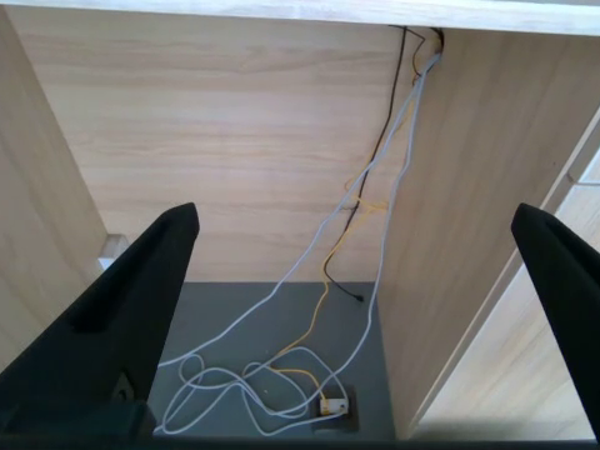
From the viewpoint, the spot at (193, 311) is farther than the spot at (345, 144) by approximately 0.27 metres.
Given the spot at (343, 266) and the spot at (113, 193), the farther one from the lens is the spot at (343, 266).
The z-distance from the camera to the spot at (3, 305) is 0.77 metres.
The estimated depth of the spot at (100, 215) from the camera is 1.07 metres.
In camera coordinates, the spot at (401, 354) has a depth of 0.93 metres.
